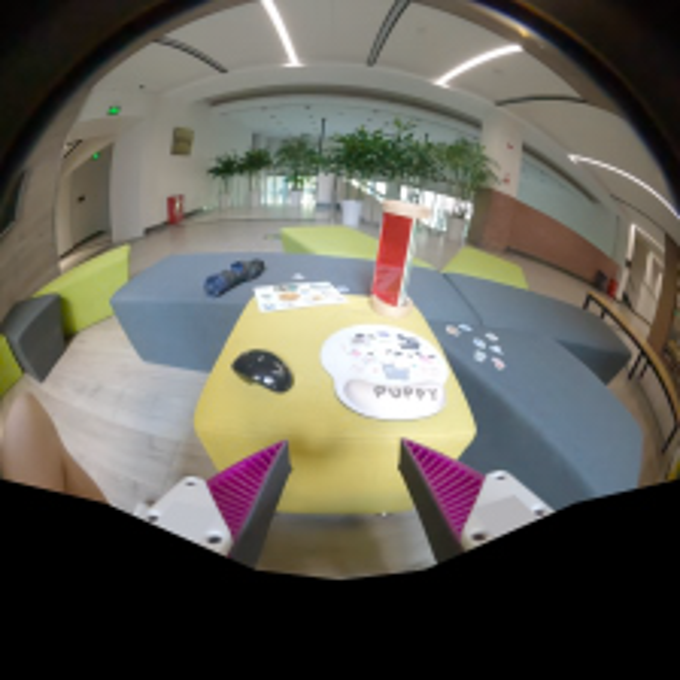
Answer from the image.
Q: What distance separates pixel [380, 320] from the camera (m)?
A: 0.54 meters.
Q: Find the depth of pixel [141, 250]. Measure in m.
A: 2.67 meters.
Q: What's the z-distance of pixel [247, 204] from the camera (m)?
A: 5.61 meters.
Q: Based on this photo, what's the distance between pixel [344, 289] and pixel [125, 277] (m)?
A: 1.44 meters.
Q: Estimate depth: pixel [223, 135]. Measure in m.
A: 4.67 meters.
